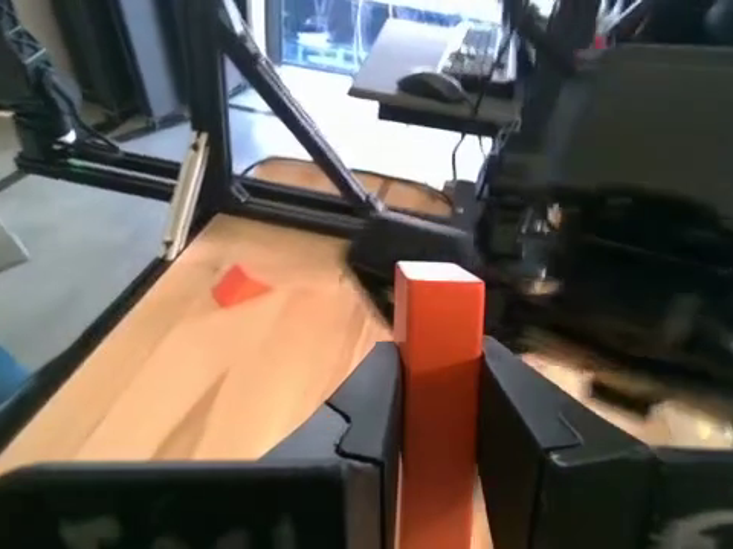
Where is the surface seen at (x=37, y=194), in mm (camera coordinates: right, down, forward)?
(-1394, -340, 2132)

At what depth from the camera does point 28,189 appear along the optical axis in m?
2.15

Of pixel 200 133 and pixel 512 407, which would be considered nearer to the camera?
pixel 512 407

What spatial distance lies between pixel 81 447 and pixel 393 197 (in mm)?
500

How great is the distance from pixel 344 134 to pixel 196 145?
0.35m

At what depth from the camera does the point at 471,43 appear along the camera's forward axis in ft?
3.52

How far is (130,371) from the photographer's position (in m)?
0.44

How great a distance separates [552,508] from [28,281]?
2.02 meters

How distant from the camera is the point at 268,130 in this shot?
68.8 centimetres

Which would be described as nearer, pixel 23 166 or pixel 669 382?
pixel 669 382

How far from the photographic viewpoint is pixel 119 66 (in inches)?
95.06

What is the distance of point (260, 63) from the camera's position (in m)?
0.53

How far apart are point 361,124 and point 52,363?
665 millimetres

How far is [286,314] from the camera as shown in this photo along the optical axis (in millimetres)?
519

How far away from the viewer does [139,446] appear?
1.275 ft

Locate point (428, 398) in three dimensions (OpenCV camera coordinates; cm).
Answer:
(1.2, 2.3, 9.2)

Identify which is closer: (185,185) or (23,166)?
(185,185)

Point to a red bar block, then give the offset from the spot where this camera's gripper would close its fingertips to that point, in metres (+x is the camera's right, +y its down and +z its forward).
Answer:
(439, 359), offset (-0.001, -0.003, -0.017)
